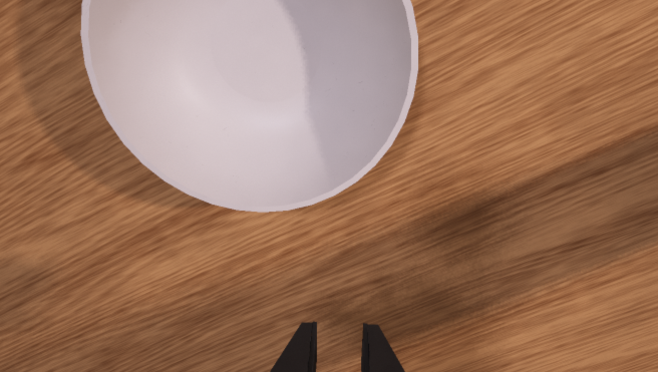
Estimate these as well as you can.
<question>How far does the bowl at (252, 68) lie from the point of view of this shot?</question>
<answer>250 millimeters.</answer>
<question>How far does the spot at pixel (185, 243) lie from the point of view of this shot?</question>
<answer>302 millimeters.</answer>
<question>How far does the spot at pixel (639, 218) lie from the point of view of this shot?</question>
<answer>289 millimeters.</answer>
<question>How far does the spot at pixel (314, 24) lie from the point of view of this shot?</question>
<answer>240 millimeters.</answer>
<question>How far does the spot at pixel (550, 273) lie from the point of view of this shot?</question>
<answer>307 millimeters.</answer>
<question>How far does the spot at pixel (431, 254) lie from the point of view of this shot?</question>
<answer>302 millimeters.</answer>
